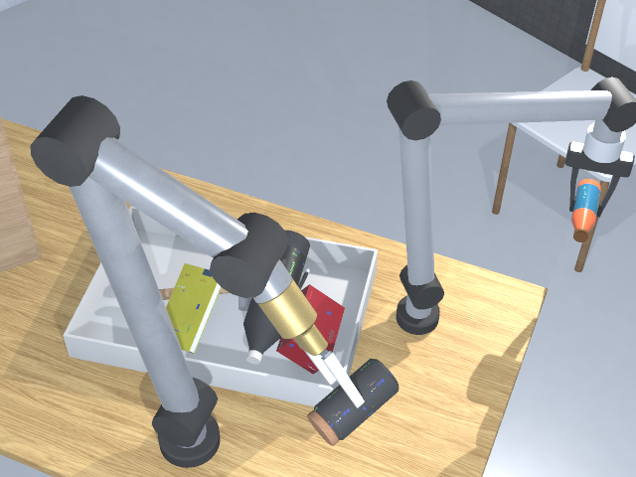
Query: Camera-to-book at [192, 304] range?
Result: about 2.10m
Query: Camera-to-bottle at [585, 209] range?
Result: about 2.09m
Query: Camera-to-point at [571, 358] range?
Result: about 3.17m
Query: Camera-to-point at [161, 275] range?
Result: about 2.29m
